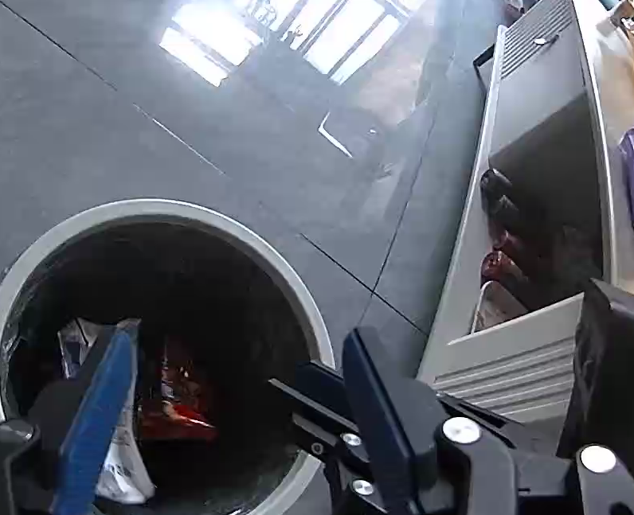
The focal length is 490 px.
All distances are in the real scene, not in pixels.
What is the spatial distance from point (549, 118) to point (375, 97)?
0.38 meters

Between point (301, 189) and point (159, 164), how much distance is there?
232 millimetres

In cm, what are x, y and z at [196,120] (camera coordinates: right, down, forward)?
(-18.1, -20.8, 70.6)

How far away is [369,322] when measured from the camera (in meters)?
0.76

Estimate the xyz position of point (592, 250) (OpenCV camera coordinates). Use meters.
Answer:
(0.480, -0.001, 0.753)

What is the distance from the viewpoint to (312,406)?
0.610ft

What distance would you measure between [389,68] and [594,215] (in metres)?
0.56

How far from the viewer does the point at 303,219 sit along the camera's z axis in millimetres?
755

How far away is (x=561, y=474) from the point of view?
0.07 m

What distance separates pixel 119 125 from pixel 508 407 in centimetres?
60.6

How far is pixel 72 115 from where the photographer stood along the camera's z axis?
0.59 m

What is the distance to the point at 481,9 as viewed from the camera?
159.3 cm

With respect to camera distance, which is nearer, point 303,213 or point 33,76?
point 33,76

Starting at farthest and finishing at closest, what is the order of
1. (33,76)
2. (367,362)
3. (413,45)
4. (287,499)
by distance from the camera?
(413,45), (33,76), (287,499), (367,362)

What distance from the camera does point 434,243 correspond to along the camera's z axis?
2.992ft

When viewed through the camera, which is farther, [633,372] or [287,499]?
[287,499]

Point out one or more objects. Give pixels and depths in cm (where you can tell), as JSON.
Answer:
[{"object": "carton", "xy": [125, 474]}, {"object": "red wrapper", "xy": [178, 394], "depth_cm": 42.0}, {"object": "low worktop", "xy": [603, 58], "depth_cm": 70.5}]

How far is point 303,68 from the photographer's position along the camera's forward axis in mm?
885
